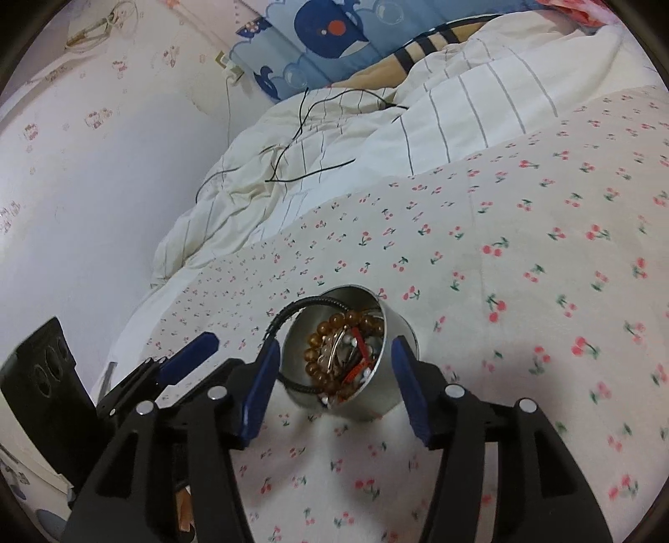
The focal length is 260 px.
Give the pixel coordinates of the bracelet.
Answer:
(335, 330)

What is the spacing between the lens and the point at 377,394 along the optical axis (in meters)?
0.147

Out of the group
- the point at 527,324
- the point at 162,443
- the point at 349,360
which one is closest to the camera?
the point at 162,443

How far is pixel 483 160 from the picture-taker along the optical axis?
8.55 inches

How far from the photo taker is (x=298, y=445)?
0.182 meters

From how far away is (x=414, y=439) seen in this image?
0.129m

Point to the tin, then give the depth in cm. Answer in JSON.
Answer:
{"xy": [385, 401], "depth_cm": 15.4}

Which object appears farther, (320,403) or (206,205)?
(206,205)

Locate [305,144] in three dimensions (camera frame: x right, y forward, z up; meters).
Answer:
(-0.075, 0.572, 0.337)

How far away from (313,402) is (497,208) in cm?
19.3

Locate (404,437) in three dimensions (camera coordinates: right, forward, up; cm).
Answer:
(4.3, 13.5, -9.9)

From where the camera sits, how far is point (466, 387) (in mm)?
127

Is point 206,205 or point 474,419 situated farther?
point 206,205

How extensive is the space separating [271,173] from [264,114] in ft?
1.182

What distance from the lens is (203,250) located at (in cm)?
61.7

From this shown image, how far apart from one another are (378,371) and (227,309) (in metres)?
0.366

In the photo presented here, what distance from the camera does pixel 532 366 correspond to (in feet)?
0.338

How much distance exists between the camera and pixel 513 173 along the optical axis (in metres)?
0.161

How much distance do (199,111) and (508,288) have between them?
1.241 metres
